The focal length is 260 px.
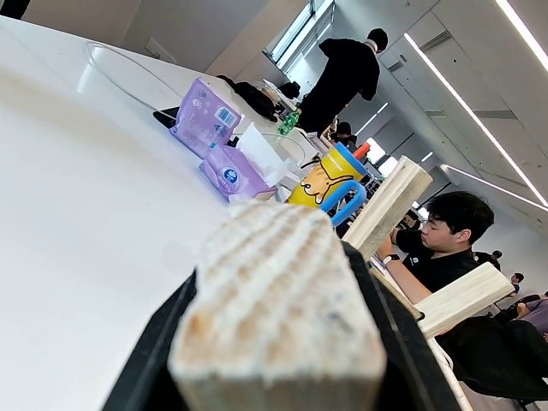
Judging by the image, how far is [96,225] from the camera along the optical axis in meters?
0.26

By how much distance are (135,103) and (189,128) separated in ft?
0.37

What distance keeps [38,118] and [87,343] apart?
10.91 inches

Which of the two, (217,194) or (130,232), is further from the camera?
(217,194)

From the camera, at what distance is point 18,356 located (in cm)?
15.6

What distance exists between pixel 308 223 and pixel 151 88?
67.3cm

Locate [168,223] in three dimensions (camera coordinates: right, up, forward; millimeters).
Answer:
(-142, 1, 331)

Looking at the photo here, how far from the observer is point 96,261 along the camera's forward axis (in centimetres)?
23.3

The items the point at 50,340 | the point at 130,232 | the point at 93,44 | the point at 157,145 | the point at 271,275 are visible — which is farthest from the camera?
the point at 93,44

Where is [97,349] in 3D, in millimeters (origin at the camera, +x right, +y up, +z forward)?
(-132, -91, 189)

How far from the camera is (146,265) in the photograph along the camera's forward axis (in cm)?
26.7

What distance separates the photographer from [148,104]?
52.6cm

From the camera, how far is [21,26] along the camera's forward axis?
398 millimetres

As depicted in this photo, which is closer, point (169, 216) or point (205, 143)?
point (169, 216)

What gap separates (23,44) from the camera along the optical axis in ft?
1.22

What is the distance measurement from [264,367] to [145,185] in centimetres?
35.7

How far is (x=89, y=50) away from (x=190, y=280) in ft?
2.16

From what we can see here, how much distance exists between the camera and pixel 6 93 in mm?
289

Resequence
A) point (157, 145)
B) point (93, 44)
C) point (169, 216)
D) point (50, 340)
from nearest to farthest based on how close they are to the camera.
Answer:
point (50, 340), point (169, 216), point (157, 145), point (93, 44)

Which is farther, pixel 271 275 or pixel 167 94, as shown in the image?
pixel 167 94

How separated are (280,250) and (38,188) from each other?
28.6 centimetres

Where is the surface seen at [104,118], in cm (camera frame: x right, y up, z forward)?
(-26.3, 15.9, 39.2)

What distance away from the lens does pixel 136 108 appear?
48.0cm
